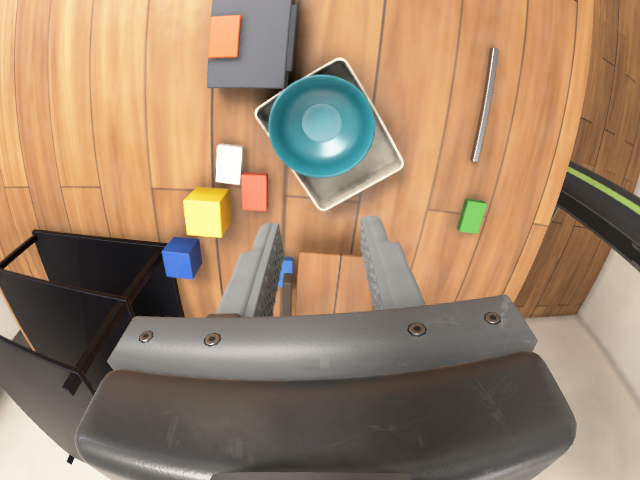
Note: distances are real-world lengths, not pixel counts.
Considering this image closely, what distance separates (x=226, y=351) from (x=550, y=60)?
0.504 metres

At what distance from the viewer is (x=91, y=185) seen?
391 millimetres

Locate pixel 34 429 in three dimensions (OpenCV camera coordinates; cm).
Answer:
(-112.2, 74.5, 65.8)

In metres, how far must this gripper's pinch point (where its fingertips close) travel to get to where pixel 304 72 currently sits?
0.257

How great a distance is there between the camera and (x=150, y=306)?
49.2 cm

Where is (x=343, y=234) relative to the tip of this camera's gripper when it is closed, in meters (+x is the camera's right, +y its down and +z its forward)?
(0.033, -0.006, 0.270)

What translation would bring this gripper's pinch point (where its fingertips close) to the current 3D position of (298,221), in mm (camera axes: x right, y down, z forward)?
(-30, -23, 260)

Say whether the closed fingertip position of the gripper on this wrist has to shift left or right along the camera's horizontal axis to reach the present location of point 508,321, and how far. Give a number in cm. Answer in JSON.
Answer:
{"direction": "right", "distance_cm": 4.7}

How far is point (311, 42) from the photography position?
1.015 feet

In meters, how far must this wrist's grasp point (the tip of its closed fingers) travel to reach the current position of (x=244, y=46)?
0.253

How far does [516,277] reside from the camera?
0.475 metres

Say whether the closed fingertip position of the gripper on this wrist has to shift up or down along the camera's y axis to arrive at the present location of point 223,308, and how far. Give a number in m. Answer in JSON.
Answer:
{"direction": "down", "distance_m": 0.026}

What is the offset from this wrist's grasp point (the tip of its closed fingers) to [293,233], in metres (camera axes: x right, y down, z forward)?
(-0.038, -0.007, 0.269)

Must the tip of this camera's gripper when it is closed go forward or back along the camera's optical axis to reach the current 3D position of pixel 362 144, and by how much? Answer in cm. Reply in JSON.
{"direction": "forward", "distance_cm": 17.1}

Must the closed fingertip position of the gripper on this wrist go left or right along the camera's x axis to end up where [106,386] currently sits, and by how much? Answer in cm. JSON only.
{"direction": "left", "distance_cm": 5.2}

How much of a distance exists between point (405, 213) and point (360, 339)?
1.216 ft

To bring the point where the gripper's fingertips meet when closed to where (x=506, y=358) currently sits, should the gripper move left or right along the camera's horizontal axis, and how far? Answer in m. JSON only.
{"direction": "right", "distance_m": 0.041}

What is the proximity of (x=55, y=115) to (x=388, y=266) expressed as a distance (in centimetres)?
53.6

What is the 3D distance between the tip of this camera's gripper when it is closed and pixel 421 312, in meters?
0.096

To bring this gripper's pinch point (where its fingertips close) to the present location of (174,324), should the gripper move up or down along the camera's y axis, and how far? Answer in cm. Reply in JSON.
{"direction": "down", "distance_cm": 2.6}
